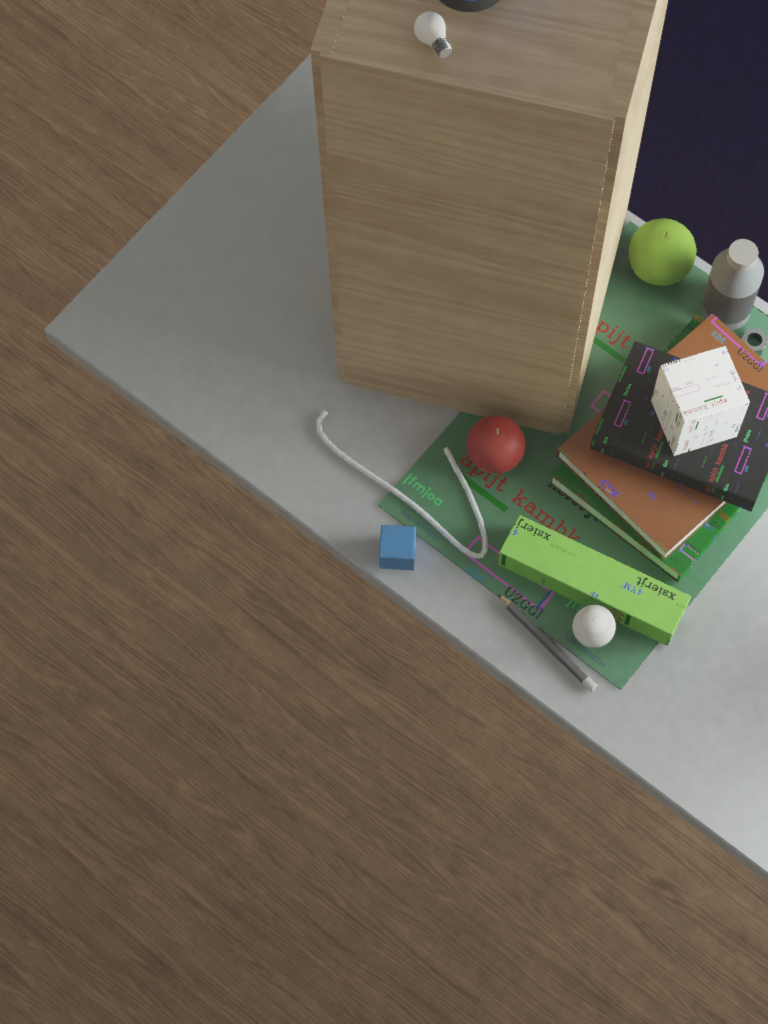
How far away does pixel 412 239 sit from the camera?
1744 millimetres

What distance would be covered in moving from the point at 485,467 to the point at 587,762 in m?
1.000

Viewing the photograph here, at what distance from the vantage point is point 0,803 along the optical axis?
2870 millimetres

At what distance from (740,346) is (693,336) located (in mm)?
50

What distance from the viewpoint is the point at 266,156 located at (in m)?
2.176

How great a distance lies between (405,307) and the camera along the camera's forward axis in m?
1.869

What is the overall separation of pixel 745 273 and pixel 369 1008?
1.278m

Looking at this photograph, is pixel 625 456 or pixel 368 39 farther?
pixel 625 456

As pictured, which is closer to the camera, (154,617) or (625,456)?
(625,456)

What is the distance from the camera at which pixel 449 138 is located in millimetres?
1576

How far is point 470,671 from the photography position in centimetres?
293.5

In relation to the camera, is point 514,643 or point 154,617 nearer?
point 514,643

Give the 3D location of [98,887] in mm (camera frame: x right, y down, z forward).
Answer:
(-415, 546, 2822)

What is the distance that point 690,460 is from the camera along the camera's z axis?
195.3 centimetres

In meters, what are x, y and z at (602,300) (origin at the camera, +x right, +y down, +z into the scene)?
(0.232, -0.224, 2.057)

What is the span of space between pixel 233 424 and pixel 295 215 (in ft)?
0.855

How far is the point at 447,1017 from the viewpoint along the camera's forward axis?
2746mm
